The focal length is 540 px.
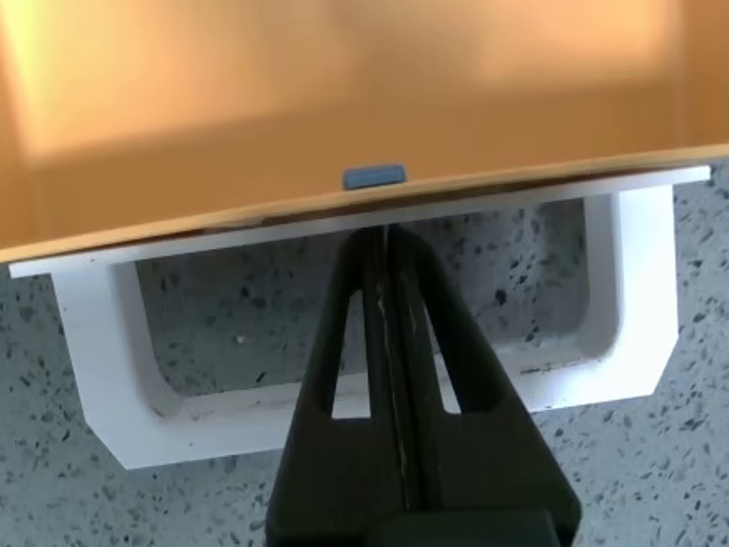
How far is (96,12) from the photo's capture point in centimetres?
14.0

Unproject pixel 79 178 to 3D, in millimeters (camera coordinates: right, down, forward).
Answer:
(-78, -26, 143)

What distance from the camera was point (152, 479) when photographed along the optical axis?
165 mm

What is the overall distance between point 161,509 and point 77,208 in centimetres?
9.6

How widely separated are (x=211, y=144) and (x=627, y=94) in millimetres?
114

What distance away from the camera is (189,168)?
145 millimetres

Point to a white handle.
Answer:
(335, 400)

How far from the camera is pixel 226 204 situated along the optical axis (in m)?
0.145

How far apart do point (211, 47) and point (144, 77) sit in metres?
0.020

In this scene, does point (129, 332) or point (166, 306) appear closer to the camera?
point (129, 332)

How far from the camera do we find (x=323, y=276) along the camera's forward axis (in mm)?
161

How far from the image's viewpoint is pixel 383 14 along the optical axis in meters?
0.144

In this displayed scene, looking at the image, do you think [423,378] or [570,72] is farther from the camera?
[570,72]

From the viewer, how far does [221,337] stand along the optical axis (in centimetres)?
16.1

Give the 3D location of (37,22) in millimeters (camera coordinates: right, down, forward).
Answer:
(-87, -67, 139)

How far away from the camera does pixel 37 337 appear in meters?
0.157

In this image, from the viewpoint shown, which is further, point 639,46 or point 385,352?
point 639,46

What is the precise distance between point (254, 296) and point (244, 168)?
0.039m
